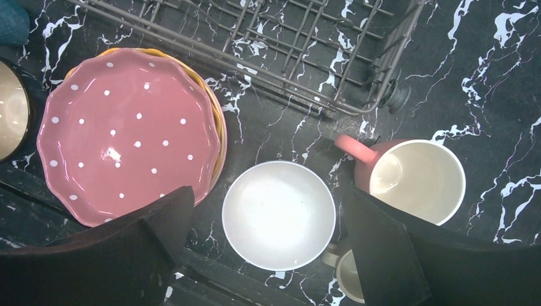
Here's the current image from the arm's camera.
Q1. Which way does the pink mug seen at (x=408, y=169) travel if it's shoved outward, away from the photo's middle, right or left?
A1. right

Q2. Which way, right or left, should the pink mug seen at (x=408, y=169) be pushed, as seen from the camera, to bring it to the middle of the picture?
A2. left

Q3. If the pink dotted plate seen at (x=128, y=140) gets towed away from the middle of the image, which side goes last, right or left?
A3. right

